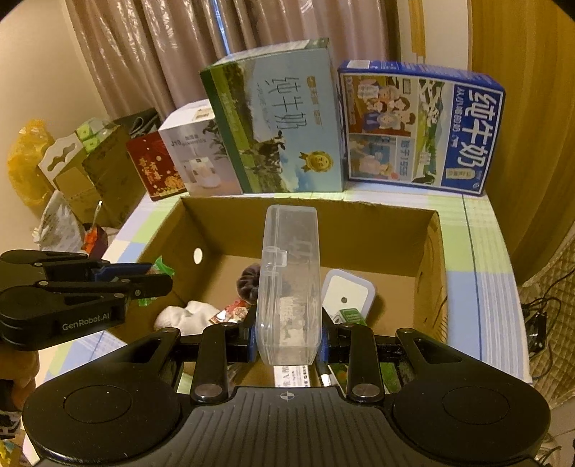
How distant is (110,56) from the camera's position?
111.3 cm

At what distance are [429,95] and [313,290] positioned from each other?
40.1 centimetres

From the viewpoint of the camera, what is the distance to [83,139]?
106.3 centimetres

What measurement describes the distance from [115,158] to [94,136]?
22.3 centimetres

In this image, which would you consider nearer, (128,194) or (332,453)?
(332,453)

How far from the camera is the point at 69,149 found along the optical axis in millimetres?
1081

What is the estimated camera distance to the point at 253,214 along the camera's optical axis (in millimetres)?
350

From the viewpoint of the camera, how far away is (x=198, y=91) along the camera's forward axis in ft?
4.246

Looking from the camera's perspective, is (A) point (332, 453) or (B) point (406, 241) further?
(B) point (406, 241)

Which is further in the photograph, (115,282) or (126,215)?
(126,215)

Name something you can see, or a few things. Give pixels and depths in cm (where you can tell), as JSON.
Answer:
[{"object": "dark hair tie", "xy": [250, 280]}, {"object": "green milk carton", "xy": [284, 122], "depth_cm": 40.8}, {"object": "blue milk carton", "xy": [421, 129], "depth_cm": 38.3}, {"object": "white square night light", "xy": [347, 296], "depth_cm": 30.9}, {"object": "clear plastic case", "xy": [289, 284]}, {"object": "open cardboard box", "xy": [395, 230], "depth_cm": 29.5}]

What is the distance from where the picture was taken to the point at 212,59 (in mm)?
1112

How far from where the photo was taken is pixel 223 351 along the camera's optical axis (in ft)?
0.256

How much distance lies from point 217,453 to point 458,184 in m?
0.543

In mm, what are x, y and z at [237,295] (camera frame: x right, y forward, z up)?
(-75, 396, -70)

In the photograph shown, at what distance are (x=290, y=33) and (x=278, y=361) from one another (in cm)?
136.7

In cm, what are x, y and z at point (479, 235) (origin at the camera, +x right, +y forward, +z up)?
(33.1, 37.6, 2.3)

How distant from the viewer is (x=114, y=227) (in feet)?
3.613
